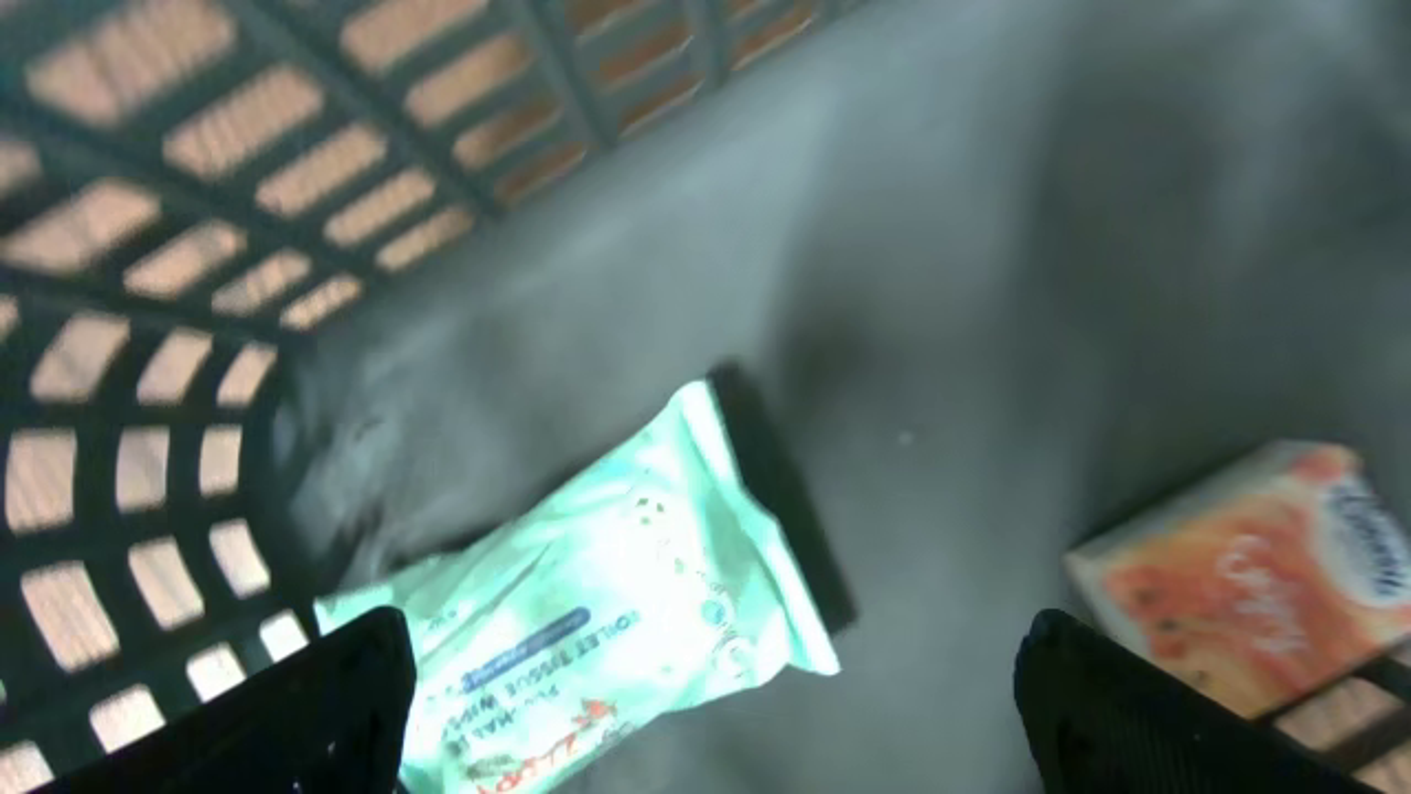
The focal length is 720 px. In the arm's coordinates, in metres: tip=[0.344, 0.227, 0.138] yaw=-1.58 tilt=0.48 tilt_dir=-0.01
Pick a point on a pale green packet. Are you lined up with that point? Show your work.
Pale green packet: pixel (620, 609)
Going straight down, the gripper lands at: (708, 532)
Offset right in the image ≈ -0.024 m
Offset up in the image ≈ -0.020 m
Image right, in the arm's axes = (cos(yaw), sin(yaw)) = (cos(-1.58), sin(-1.58)) = (-0.009, -1.000)
Image up, in the arm's axes = (-sin(yaw), cos(yaw)) = (1.000, -0.009)
Move = offset right × image right + offset up × image up = -0.024 × (-0.009, -1.000) + (-0.020) × (1.000, -0.009) = (-0.020, 0.024) m
Target = tip + move = (0.344, 0.227) + (-0.020, 0.024) = (0.324, 0.251) m
Length of the move = √((-0.020)² + 0.024²) = 0.031 m
Lined up (within 0.02 m)? 0.031 ≥ 0.02, so no
